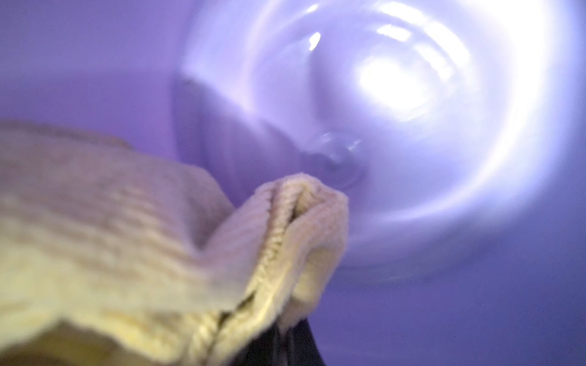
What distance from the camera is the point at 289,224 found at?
80 mm

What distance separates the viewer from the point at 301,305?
75 mm

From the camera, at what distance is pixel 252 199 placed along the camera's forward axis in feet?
0.281

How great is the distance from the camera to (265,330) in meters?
0.066

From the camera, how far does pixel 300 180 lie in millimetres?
85

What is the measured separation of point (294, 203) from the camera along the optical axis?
0.269 ft

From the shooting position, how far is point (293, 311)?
0.237 ft
